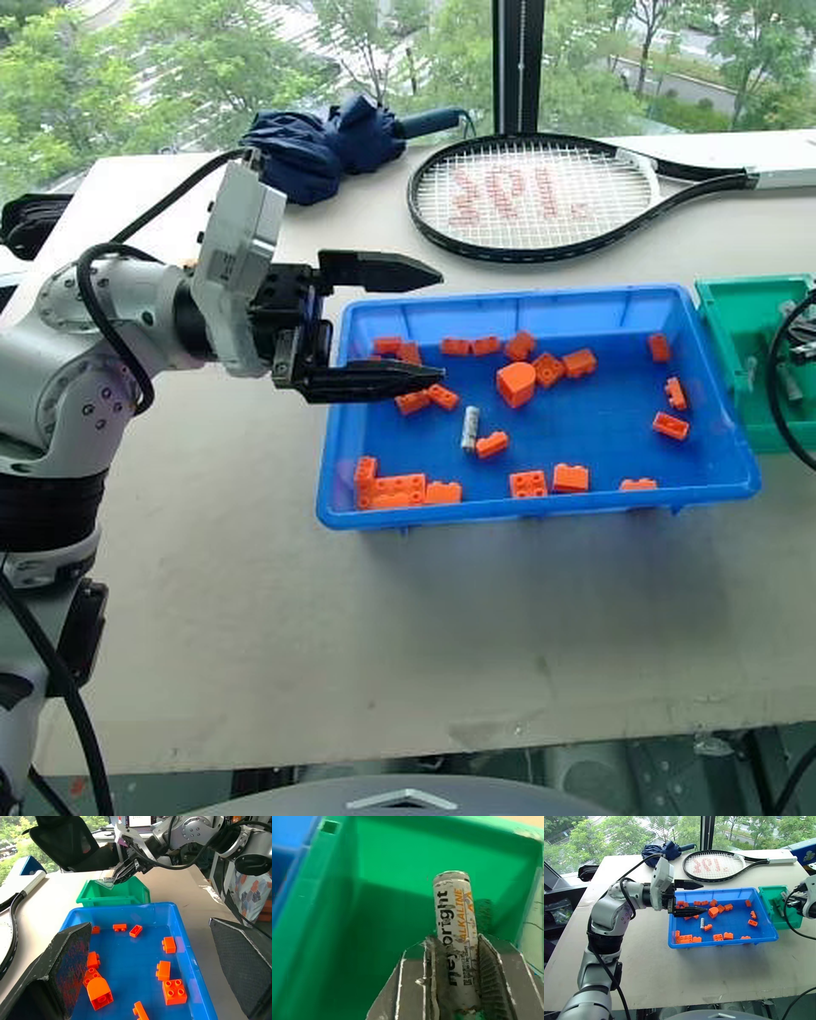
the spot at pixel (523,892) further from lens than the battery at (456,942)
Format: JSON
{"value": true}
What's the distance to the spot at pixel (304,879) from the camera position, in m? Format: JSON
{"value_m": 0.121}
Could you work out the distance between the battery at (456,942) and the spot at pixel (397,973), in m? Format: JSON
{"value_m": 0.029}
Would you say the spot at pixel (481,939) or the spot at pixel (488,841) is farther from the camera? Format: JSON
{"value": "spot at pixel (488,841)"}
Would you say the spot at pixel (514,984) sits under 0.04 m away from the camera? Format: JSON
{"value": false}
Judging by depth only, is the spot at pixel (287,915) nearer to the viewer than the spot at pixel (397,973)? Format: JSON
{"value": false}
